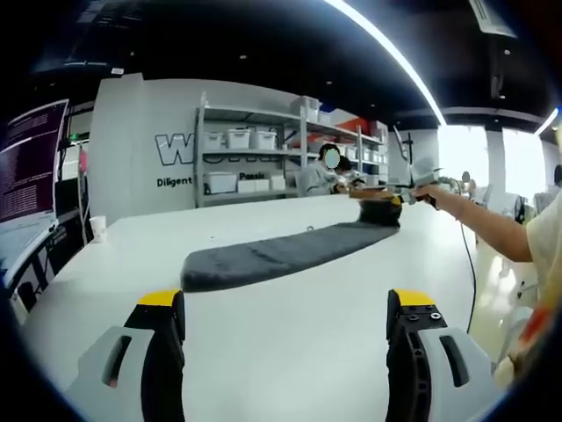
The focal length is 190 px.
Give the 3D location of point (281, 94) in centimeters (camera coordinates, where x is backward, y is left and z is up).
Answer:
(-304.9, 5.3, 219.7)

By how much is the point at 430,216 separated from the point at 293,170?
2.766 m

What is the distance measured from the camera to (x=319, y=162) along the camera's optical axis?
190.1 centimetres

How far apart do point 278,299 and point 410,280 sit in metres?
0.230

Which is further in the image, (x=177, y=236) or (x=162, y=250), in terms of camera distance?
(x=177, y=236)

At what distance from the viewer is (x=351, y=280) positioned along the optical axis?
0.286 metres

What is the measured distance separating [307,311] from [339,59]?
3133 mm

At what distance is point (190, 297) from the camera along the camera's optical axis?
235mm

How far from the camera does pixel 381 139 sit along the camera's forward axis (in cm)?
430.1

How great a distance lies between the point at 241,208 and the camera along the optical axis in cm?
100.3

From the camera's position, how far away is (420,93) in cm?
262.2

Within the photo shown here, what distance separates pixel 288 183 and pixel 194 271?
2990 millimetres

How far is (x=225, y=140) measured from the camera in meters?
2.258

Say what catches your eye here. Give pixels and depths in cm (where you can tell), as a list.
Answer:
- seated person (323, 175): 183.5 cm
- white counter (281, 344): 16.3 cm
- paper cup (98, 229)
- grey towel (291, 253): 38.6 cm

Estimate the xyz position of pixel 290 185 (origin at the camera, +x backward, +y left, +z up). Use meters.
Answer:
(-3.196, -0.103, 0.423)

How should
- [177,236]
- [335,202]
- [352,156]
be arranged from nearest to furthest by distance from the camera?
1. [177,236]
2. [335,202]
3. [352,156]

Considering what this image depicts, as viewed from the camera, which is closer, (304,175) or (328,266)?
(328,266)

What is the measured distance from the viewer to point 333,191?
1.809 m
